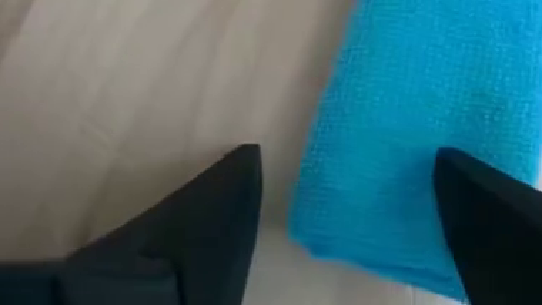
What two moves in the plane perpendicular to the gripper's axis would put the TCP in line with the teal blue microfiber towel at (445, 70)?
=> right 2.3 cm, then up 2.1 cm
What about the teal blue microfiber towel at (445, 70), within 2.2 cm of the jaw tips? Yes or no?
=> no
